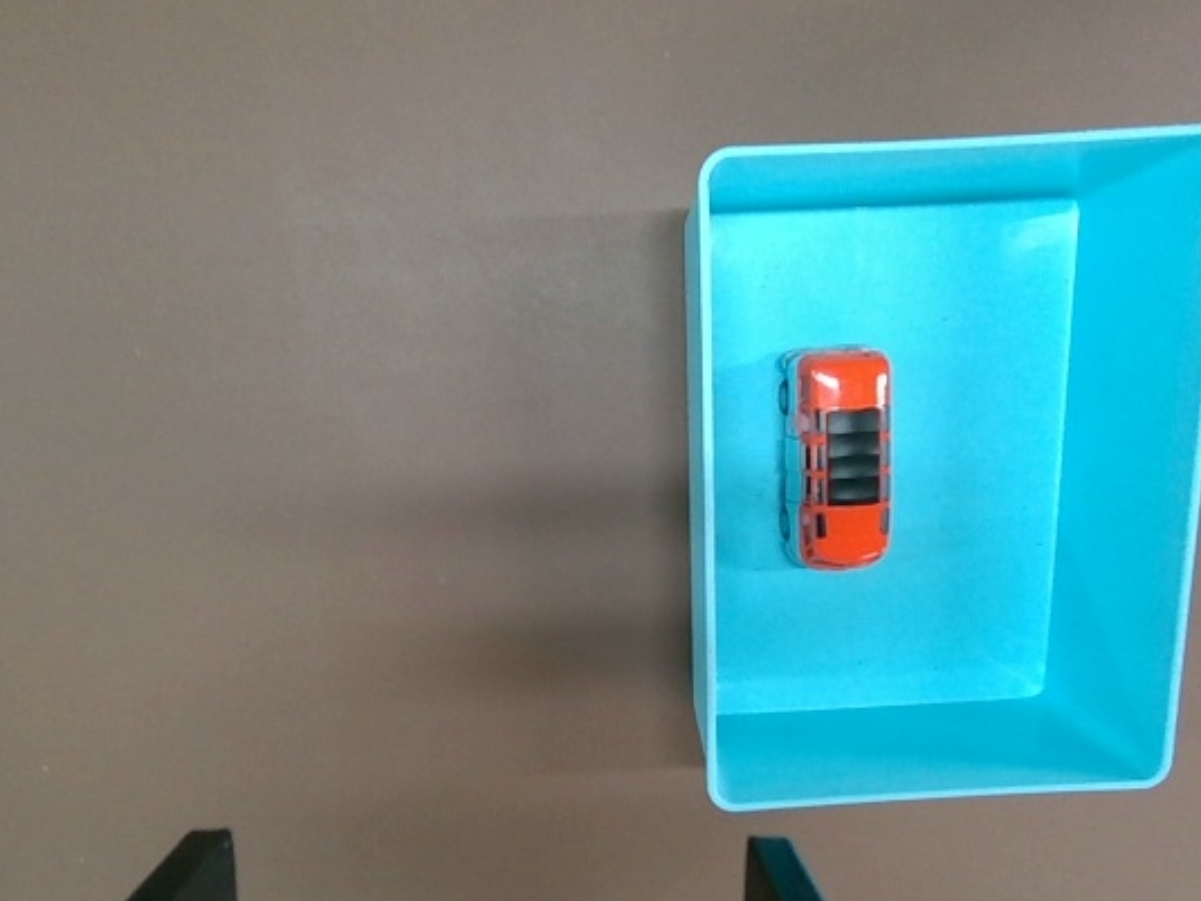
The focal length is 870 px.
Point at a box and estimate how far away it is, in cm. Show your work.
Position in the image: (1121, 450)
Endpoints: (961, 139), (972, 793)
Span in pixels = √((972 - 961)² + (793 - 139)²) = 654 px
Real span ≈ 31.7 cm
Depth = focal length · real span / span in pixels = 870 · 31.7 / 654 = 42.2 cm
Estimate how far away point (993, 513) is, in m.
0.516
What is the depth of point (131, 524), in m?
0.512
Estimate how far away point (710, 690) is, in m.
0.433
